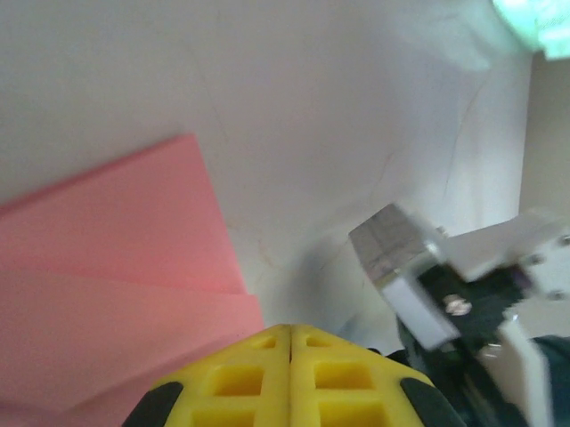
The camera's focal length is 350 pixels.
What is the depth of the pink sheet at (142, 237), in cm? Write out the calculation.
Physical size ~ 5.3 cm
Opposite edges: (44, 271), (219, 211)
Size in the image = sqrt((219 - 44)**2 + (271 - 211)**2) = 185 px
Distance from the camera = focal length * physical size / size in the image = 350 * 5.3 / 185 = 10.0 cm
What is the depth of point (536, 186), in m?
0.55
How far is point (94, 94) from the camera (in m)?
0.09
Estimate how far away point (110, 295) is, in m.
0.10
